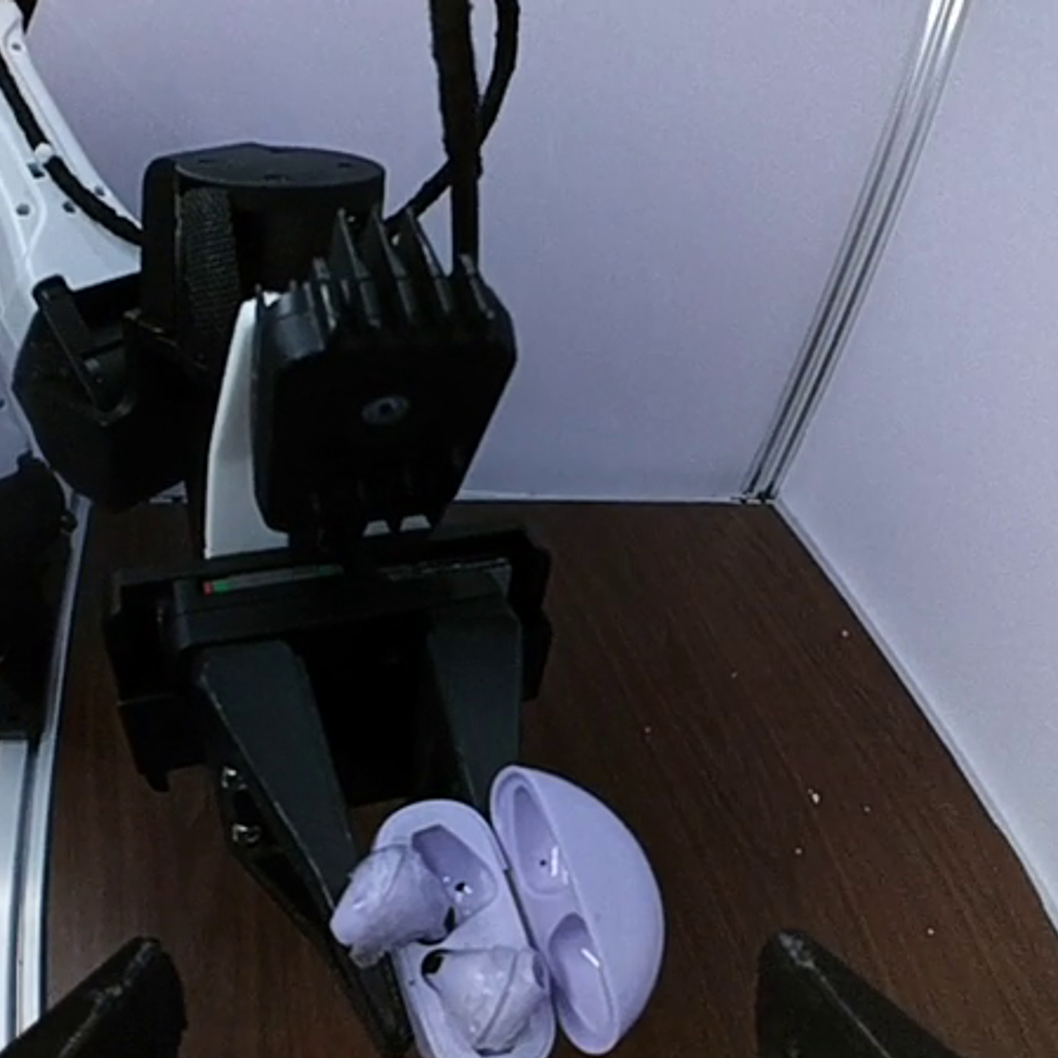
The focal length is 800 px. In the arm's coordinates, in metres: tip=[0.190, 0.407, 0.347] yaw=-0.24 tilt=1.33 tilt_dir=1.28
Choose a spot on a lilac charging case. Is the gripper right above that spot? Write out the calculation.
Lilac charging case: at (552, 877)
Where the gripper would land: (451, 1021)
Offset right in the picture ≈ 0.013 m
Offset up in the picture ≈ 0.022 m
Picture right, in the arm's axes = (cos(yaw), sin(yaw)) = (cos(-0.24), sin(-0.24)) = (0.971, -0.238)
Picture up, in the arm's axes = (-sin(yaw), cos(yaw)) = (0.238, 0.971)
Move = offset right · picture right + offset up · picture up = 0.013 · (0.971, -0.238) + 0.022 · (0.238, 0.971) = (0.018, 0.018) m
Goal = tip + move = (0.190, 0.407) + (0.018, 0.018) = (0.208, 0.425) m
Length of the move = √(0.018² + 0.018²) = 0.025 m
Lined up (within 0.02 m)? 0.025 ≥ 0.02, so no
